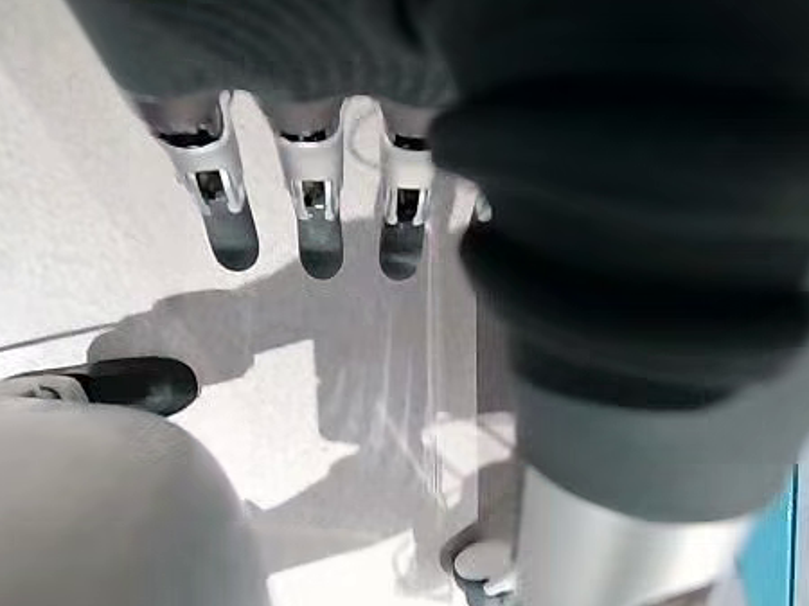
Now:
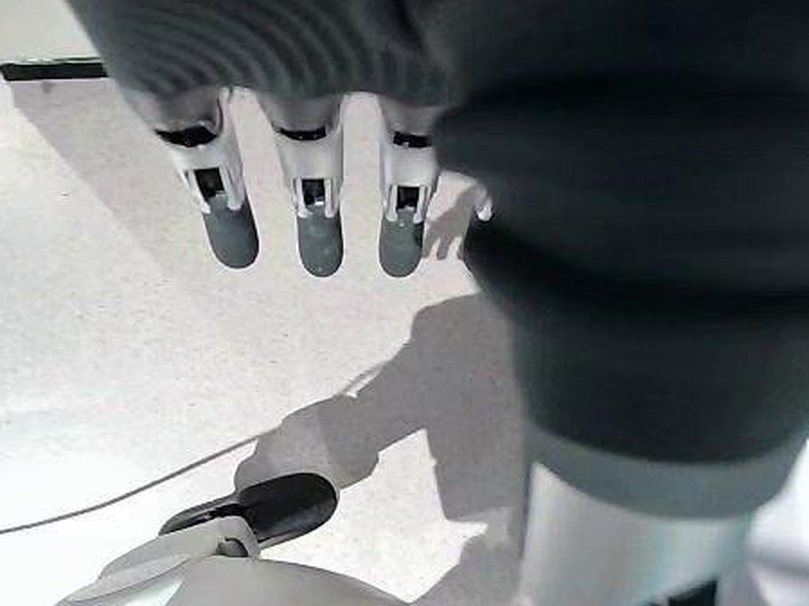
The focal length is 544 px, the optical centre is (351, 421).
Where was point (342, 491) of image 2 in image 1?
[206, 387]
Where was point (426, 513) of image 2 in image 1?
[294, 424]
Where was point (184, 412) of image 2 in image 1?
[36, 274]
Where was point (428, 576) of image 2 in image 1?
[284, 485]
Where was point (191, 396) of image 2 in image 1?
[47, 258]
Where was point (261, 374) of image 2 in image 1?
[133, 249]
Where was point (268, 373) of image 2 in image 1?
[141, 249]
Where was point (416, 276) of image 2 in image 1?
hidden
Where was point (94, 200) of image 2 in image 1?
out of view
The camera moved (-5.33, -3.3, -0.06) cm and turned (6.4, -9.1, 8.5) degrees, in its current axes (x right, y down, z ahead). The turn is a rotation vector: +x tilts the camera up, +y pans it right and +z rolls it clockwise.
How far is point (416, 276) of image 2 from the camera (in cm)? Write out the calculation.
Same point in image 1: hidden, so can't triangulate
Depth ≈ 70.4 cm
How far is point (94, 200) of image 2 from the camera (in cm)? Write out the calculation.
Same point in image 1: out of view, so can't triangulate
Depth ≈ 64.4 cm
